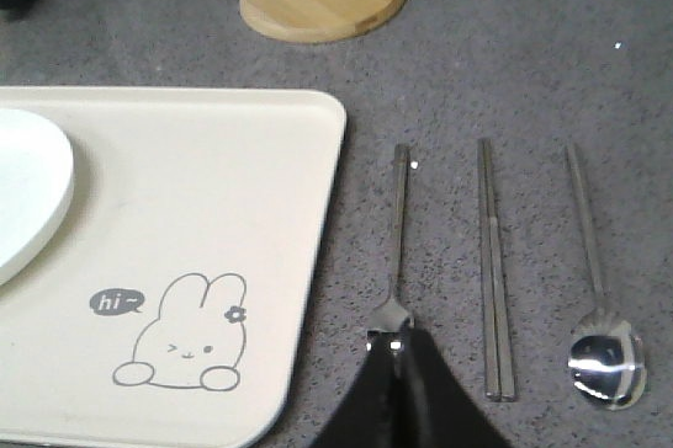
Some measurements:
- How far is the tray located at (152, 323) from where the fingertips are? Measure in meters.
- 0.261 meters
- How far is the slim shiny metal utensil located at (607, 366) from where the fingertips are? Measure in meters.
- 0.219 meters
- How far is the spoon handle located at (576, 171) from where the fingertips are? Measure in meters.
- 0.304 meters
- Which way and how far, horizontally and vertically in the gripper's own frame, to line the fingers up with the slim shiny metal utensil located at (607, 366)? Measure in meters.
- right 0.103 meters, then down 0.107 meters
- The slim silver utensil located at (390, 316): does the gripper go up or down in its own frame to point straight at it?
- down
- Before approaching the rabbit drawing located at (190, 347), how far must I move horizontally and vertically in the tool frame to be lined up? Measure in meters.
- left 0.111 meters, then down 0.111 meters
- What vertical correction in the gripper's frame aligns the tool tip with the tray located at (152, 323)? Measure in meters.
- down 0.104 meters
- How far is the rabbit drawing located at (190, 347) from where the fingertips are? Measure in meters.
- 0.240 meters
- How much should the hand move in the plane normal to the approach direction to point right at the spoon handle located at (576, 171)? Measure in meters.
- right 0.114 meters, then down 0.041 meters
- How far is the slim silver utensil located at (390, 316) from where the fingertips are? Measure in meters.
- 0.216 meters
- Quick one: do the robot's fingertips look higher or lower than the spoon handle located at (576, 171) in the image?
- lower
